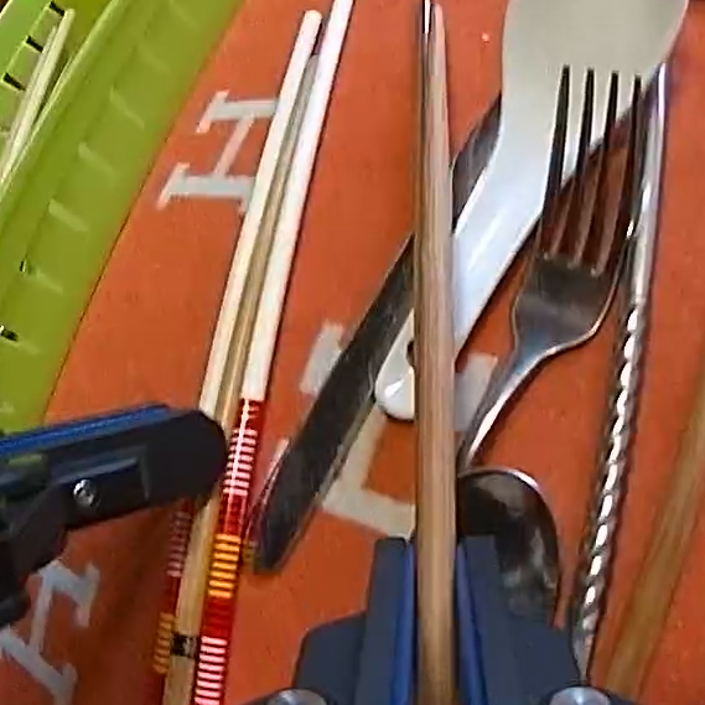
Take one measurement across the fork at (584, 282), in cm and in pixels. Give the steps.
Physical span ≈ 2.0 cm
Opposite edges: (526, 267), (617, 291)
Apparent span = √((617 - 526)² + (291 - 267)²) = 94 px
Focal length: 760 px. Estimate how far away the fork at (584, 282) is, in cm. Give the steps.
Distance = focal length × physical span / apparent span = 760 × 2.0 / 94 = 16.2 cm
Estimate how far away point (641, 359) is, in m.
0.138
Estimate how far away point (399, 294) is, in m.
0.169
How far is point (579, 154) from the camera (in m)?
0.153
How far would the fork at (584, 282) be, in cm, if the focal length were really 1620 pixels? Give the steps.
Distance = focal length × physical span / apparent span = 1620 × 2.0 / 94 = 34.5 cm
